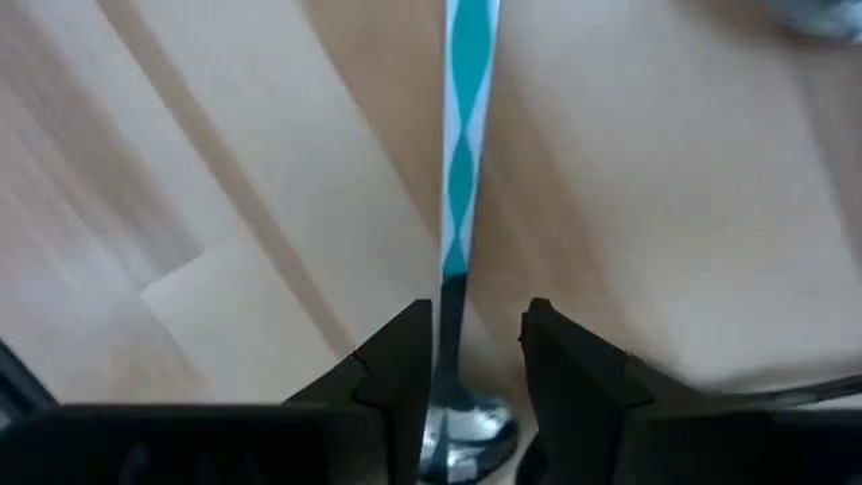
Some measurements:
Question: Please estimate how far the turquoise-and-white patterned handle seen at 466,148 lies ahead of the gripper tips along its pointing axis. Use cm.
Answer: 1.0 centimetres

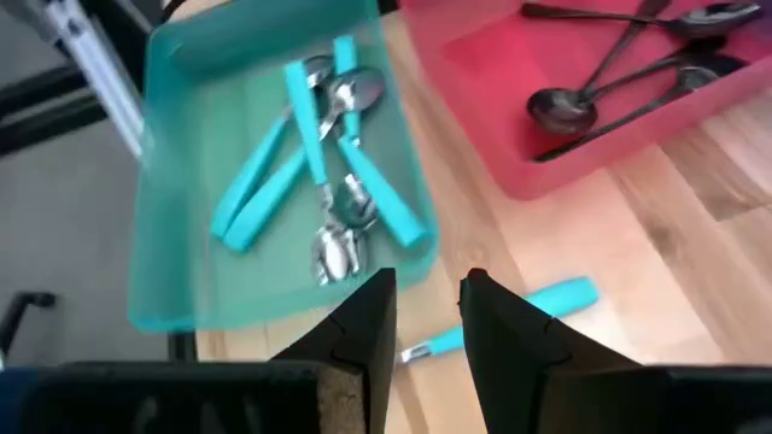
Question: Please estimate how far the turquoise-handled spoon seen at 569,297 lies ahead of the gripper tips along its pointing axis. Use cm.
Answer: 11.3 centimetres

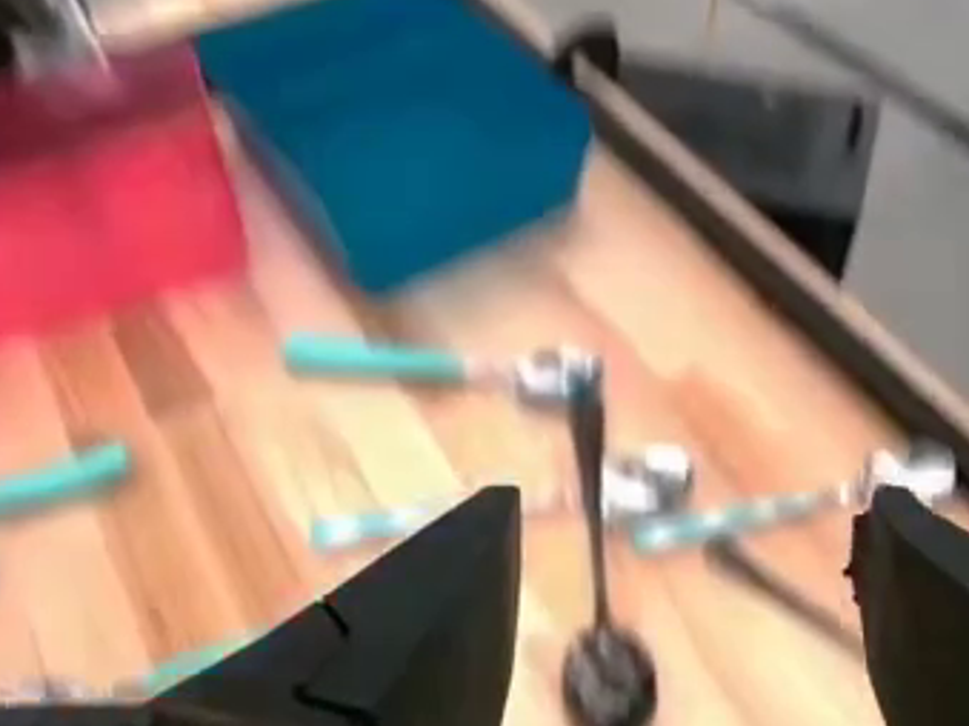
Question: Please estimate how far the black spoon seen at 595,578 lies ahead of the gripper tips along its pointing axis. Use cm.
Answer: 30.6 centimetres

